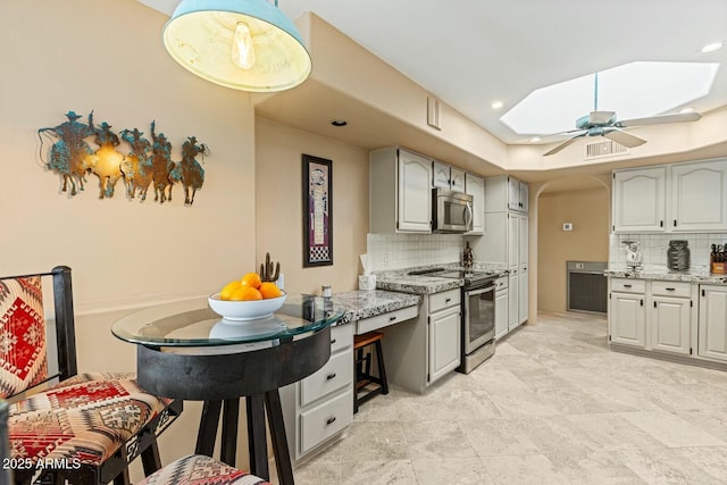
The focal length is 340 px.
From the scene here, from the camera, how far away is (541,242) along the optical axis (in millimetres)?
6371

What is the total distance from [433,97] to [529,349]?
10.4 ft

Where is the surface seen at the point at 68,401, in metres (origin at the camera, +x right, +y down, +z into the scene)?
(-0.88, 0.48, 1.01)

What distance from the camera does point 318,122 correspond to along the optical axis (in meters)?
2.43

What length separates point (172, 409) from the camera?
4.00 ft

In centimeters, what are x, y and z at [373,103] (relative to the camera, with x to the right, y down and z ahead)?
(6, -88, 215)

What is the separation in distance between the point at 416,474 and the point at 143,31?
2.73 m

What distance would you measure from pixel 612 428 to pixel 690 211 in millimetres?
2847

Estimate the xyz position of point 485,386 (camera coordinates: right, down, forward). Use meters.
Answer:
(1.09, 1.29, 3.02)

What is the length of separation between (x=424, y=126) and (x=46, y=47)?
2.19 meters

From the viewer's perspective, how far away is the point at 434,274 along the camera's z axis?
3.69 metres

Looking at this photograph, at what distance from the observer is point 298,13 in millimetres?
1769

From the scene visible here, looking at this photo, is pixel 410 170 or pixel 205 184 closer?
pixel 205 184

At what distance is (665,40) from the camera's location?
2.06m

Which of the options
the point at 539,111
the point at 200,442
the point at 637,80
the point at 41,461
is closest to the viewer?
the point at 41,461

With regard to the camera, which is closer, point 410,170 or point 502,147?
point 410,170

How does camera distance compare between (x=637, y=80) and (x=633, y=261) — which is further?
(x=633, y=261)

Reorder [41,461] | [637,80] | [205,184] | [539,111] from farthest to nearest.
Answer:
[539,111]
[637,80]
[205,184]
[41,461]

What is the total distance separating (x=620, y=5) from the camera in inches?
68.9

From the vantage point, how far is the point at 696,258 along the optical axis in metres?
3.91

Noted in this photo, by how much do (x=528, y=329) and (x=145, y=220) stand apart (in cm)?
501

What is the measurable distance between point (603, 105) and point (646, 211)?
5.20ft

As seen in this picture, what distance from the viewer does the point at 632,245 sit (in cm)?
422
